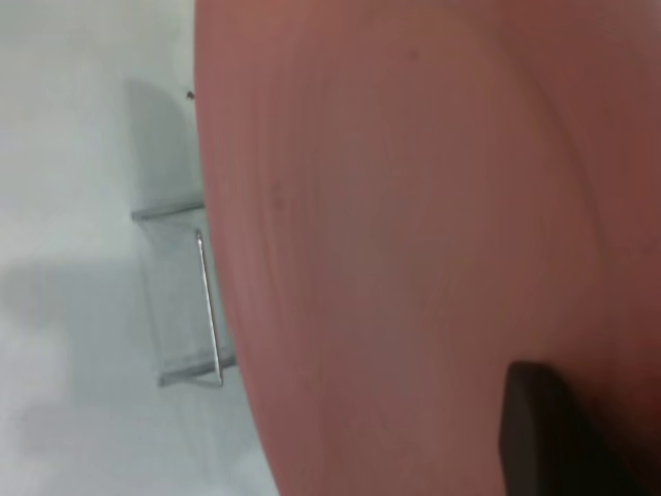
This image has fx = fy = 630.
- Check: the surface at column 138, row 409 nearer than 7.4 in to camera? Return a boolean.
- false
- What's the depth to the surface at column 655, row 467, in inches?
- approx. 4.1 in
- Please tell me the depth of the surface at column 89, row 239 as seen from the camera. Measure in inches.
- approx. 12.2 in
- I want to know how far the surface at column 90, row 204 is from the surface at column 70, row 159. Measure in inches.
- approx. 0.9 in
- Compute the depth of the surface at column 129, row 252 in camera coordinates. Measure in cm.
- approx. 31.7 cm
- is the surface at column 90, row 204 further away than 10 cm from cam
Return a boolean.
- true
